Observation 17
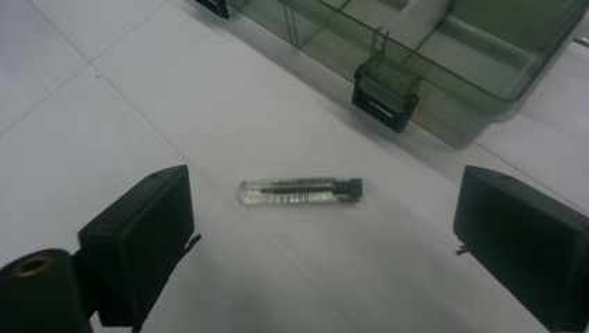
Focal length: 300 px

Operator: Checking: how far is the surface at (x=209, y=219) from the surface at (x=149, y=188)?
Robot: Around 0.062 m.
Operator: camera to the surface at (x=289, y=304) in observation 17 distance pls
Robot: Around 0.120 m.
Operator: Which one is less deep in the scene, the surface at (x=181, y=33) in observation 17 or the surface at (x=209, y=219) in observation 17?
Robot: The surface at (x=209, y=219) in observation 17, by the look of it.
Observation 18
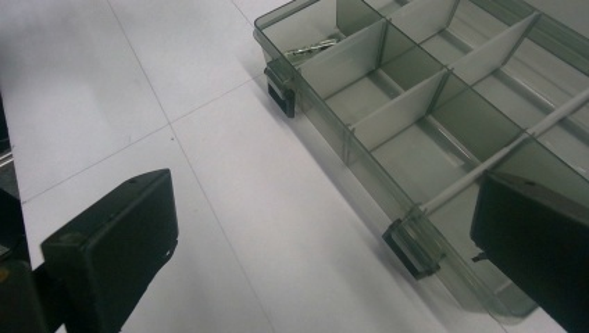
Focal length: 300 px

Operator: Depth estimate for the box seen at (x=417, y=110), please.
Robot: Estimated at 0.173 m.
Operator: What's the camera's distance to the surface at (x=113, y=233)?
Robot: About 0.062 m from the camera.
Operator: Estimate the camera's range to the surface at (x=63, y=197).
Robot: Approximately 0.194 m.
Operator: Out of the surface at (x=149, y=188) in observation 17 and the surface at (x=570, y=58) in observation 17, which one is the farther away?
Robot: The more distant is the surface at (x=570, y=58) in observation 17.
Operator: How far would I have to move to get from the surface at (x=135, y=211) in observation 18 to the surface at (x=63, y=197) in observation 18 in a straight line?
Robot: Close to 0.169 m.
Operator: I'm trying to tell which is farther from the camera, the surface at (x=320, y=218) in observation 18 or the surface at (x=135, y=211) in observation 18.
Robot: The surface at (x=320, y=218) in observation 18, it's more distant.
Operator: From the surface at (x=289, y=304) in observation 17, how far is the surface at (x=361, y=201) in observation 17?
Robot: Roughly 0.051 m.
